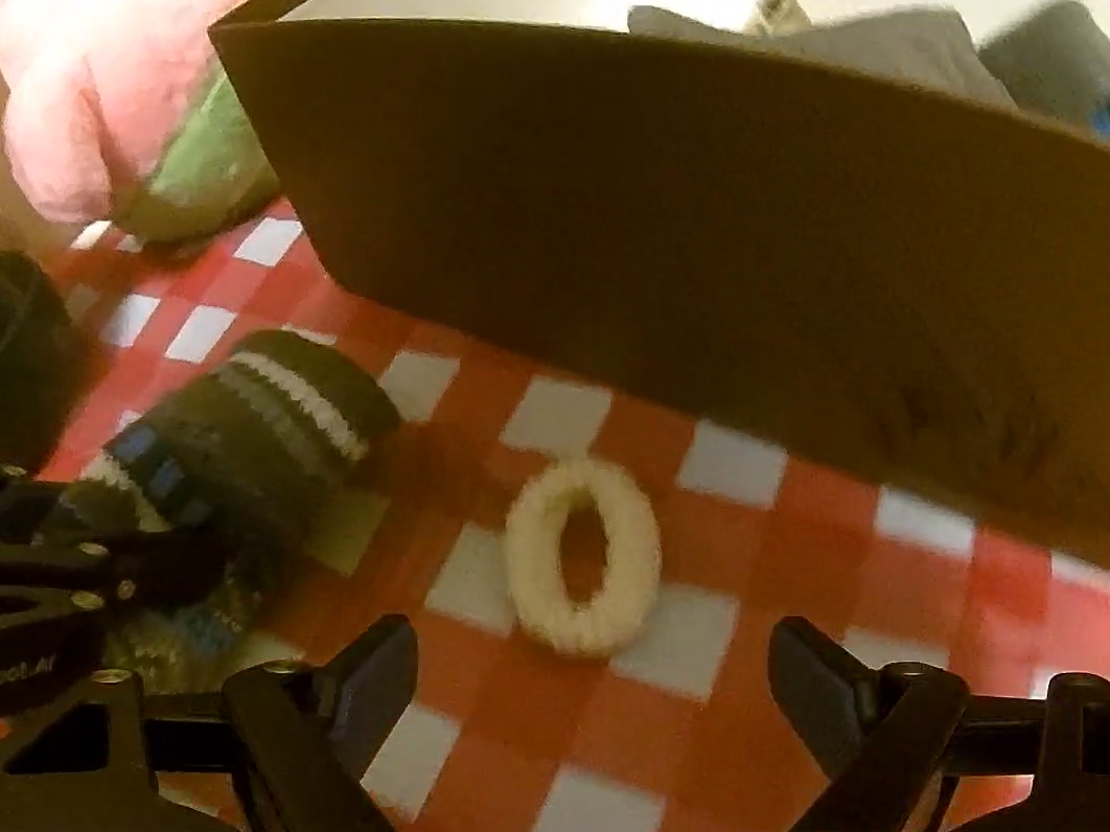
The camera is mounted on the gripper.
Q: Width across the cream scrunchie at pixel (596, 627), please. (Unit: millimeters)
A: About 38 mm across.
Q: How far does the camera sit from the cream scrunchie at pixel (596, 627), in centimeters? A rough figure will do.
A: 18 cm.
